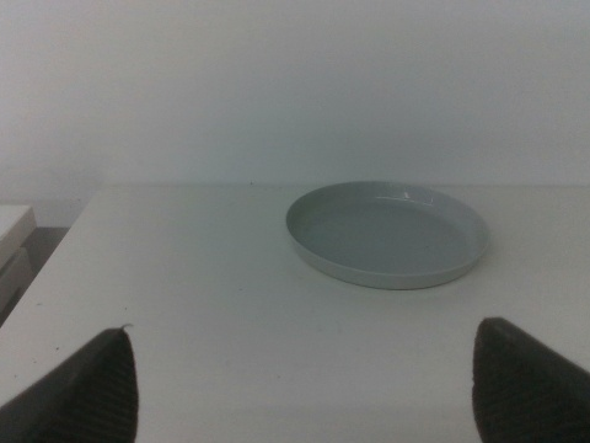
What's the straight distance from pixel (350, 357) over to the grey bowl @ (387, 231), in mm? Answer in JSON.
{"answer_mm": 185}
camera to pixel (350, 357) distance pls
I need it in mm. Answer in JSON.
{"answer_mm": 382}
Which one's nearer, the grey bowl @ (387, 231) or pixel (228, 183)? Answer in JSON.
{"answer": "grey bowl @ (387, 231)"}
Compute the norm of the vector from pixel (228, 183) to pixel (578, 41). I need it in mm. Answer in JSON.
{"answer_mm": 402}
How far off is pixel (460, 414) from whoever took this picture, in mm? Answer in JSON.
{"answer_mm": 338}
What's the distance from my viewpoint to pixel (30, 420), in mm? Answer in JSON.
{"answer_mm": 81}
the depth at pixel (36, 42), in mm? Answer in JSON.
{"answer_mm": 562}
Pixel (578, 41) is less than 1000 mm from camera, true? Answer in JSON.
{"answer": true}
